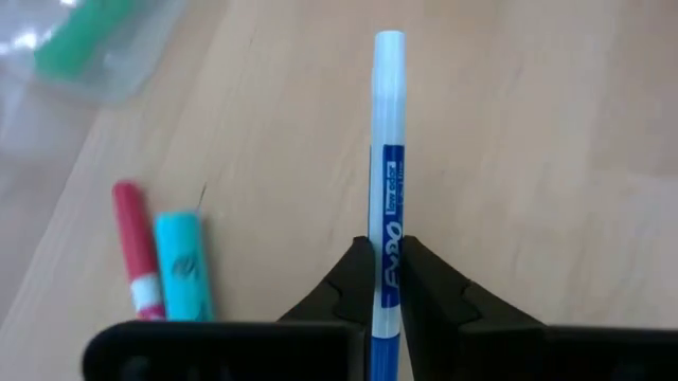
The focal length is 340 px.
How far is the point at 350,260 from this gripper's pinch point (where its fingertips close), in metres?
0.026

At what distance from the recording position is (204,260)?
6.21 inches

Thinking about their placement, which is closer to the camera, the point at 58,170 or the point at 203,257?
the point at 203,257

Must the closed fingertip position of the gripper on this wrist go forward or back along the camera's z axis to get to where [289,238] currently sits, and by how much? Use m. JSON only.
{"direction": "forward", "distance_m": 0.046}

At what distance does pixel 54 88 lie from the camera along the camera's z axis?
0.185 meters

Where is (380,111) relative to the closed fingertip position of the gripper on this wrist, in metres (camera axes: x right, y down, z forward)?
(0.001, -0.043, -0.009)

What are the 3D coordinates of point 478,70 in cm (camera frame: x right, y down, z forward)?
(6.4, -5.8, 16.0)

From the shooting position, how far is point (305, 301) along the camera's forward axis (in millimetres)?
65

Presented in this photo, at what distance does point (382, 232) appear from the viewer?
9.6cm

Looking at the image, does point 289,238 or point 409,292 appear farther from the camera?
point 289,238

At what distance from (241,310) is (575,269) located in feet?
0.469

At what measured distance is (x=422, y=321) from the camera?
6.3 cm

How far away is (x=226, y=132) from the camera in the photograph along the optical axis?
0.169m

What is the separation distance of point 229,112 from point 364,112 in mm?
68

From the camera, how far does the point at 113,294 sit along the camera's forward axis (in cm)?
15.9

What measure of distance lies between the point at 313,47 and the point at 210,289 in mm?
127

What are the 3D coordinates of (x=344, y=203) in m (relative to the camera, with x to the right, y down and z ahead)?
(0.001, 0.004, 0.156)

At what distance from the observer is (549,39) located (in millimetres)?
159

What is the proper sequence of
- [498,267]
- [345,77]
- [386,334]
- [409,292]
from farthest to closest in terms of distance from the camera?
[345,77] → [498,267] → [386,334] → [409,292]

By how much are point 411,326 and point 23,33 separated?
25.8cm

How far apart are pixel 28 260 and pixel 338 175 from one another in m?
0.159

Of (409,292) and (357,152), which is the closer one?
(409,292)

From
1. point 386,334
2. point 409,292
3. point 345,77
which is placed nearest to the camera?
point 409,292

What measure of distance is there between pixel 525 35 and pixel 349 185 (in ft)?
0.361

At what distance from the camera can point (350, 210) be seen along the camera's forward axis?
155 mm

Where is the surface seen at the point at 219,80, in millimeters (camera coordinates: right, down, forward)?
(-63, -58, 175)

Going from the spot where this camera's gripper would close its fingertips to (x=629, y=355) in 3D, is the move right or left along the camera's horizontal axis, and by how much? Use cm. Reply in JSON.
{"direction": "right", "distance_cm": 1.9}
